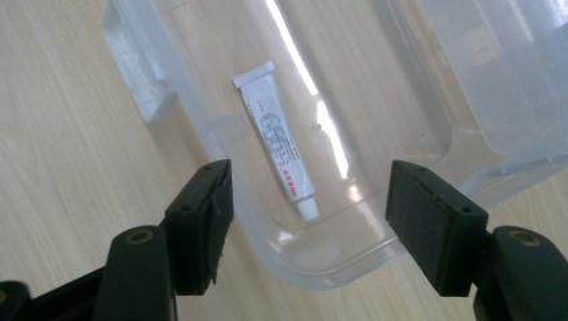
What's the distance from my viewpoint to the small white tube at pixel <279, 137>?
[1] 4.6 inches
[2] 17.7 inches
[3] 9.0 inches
3
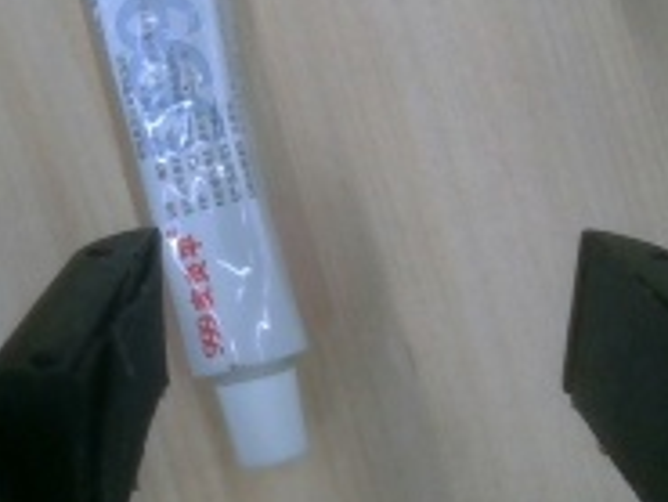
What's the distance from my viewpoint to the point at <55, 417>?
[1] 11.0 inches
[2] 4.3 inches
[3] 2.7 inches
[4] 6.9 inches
3
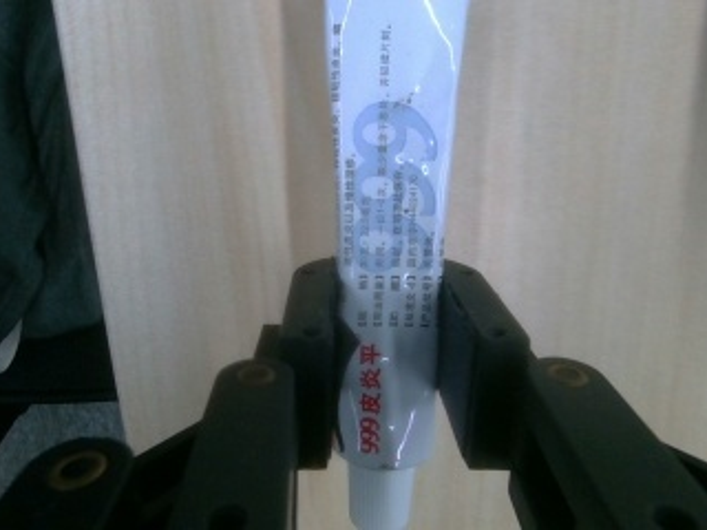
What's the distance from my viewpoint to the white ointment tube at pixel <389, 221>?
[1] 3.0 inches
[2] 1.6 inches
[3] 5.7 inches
1
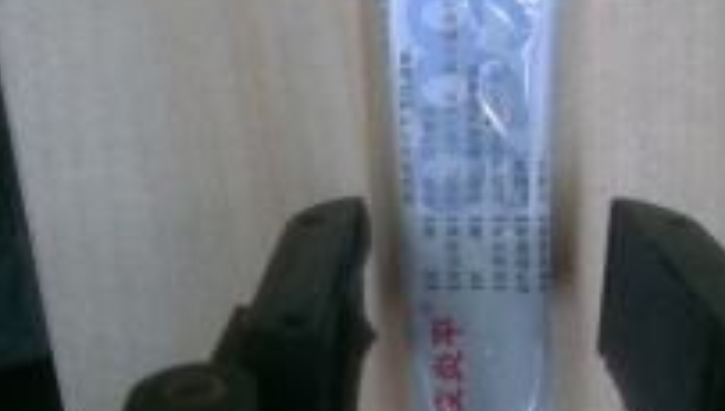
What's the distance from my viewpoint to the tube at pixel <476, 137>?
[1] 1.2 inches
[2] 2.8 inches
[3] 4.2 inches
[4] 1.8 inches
3
